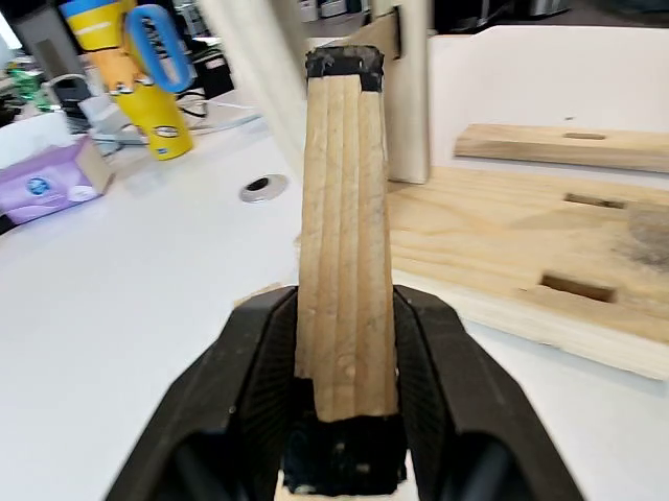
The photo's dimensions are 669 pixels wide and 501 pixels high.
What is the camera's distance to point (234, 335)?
2.64 inches

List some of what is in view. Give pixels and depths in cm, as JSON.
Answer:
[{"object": "loose leg", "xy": [344, 209], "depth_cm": 10.1}]

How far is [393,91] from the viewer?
0.790 ft

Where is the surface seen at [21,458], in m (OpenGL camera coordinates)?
(-0.192, -0.111, -0.184)

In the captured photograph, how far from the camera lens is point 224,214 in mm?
346

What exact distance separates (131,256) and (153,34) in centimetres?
30.3

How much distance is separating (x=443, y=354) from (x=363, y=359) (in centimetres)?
2.7

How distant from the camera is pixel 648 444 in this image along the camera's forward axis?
0.13 m

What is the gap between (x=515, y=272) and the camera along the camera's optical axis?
18.4cm

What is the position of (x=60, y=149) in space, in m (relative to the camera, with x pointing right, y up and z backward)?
(-0.386, 0.169, -0.432)

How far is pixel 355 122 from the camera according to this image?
0.11 metres

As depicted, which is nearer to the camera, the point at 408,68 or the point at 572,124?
the point at 408,68

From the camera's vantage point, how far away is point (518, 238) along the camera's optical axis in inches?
8.00

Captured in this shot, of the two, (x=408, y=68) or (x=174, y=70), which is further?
(x=174, y=70)

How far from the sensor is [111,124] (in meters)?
0.58

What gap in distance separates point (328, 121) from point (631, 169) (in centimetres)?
29.1

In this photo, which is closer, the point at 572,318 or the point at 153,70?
the point at 572,318
